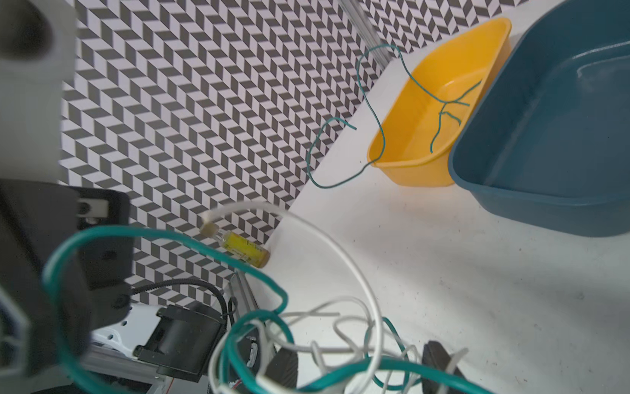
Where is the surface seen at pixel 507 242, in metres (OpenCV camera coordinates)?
(0.195, 0.043, 0.229)

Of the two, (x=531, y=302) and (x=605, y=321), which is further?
(x=531, y=302)

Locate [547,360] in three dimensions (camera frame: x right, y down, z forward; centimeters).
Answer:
(17.1, 11.3, 15.7)

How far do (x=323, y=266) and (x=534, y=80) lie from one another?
39.3 centimetres

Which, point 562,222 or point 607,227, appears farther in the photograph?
point 562,222

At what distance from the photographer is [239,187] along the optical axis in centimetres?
72.2

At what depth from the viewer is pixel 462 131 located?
10.38 inches

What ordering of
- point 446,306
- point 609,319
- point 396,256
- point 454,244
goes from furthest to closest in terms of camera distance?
1. point 396,256
2. point 454,244
3. point 446,306
4. point 609,319

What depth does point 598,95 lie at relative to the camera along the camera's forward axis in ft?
0.746

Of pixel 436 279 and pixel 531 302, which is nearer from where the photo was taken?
pixel 531 302

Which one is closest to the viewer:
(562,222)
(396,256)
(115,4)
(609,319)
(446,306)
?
(609,319)

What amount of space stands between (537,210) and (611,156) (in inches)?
3.37

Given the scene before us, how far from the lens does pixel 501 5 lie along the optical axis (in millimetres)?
480

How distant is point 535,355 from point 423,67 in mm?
461

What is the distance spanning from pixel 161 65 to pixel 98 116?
16.0 centimetres

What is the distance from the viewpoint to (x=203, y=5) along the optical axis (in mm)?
643

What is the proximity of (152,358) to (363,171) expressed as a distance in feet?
1.520

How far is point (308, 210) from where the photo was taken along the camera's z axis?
0.688 metres

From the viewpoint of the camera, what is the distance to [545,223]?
196 mm

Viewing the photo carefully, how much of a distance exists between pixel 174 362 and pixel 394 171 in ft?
1.278

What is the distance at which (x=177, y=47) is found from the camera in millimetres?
634

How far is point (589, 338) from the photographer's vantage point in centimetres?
14.5

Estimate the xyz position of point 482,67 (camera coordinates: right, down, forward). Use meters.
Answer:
(0.288, -0.208, 0.408)
